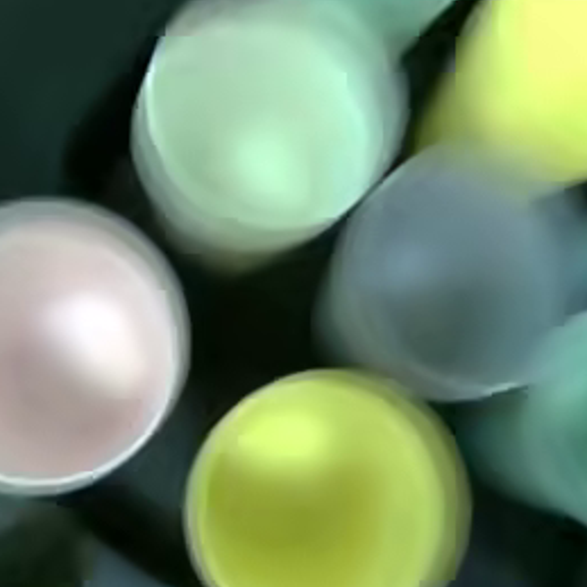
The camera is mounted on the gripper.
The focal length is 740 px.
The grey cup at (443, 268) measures 8 cm across.
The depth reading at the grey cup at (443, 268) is 24 cm.
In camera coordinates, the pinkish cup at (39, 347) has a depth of 21 cm.
